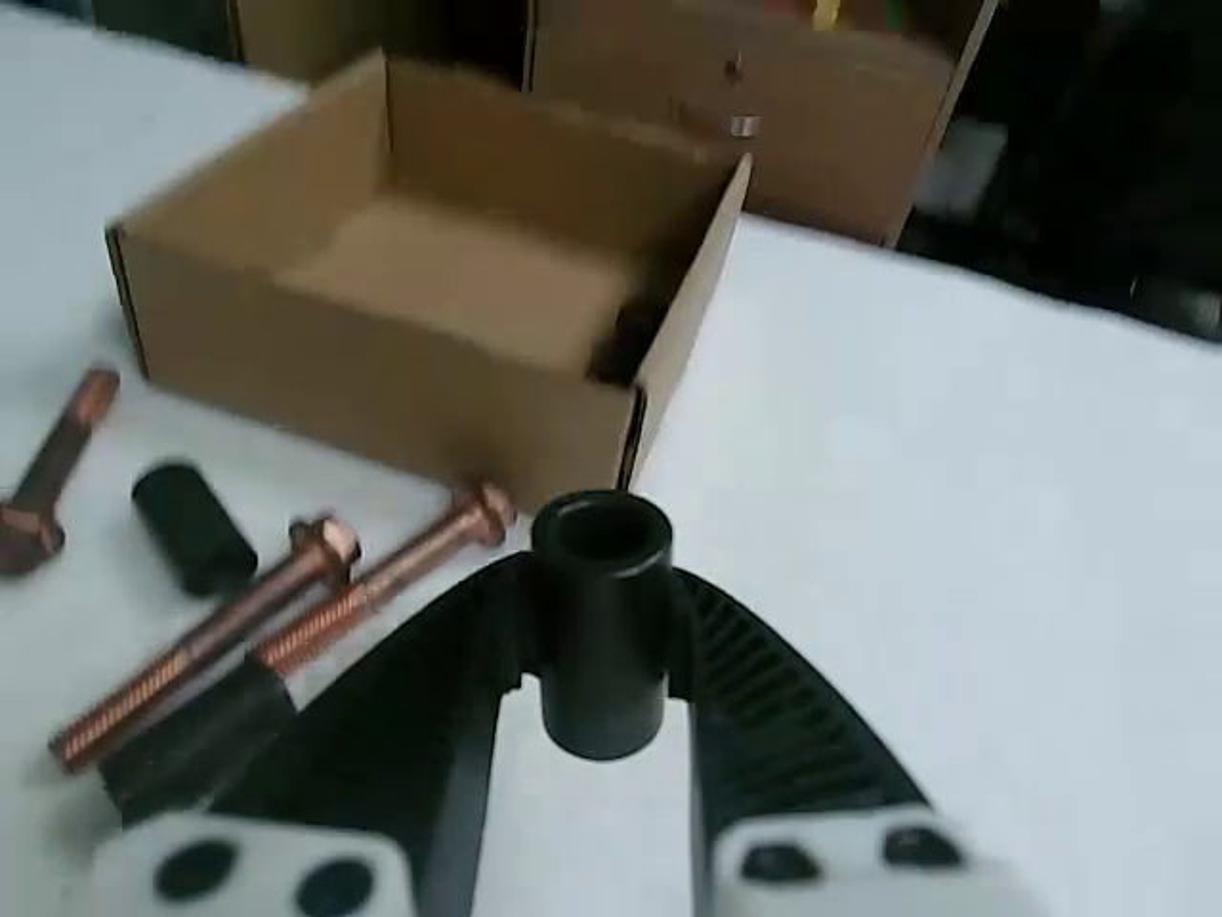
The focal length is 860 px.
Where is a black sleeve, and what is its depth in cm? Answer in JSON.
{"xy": [606, 575], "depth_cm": 11.3}
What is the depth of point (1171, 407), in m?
0.367
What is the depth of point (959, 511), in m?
0.294
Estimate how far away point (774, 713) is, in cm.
9.7
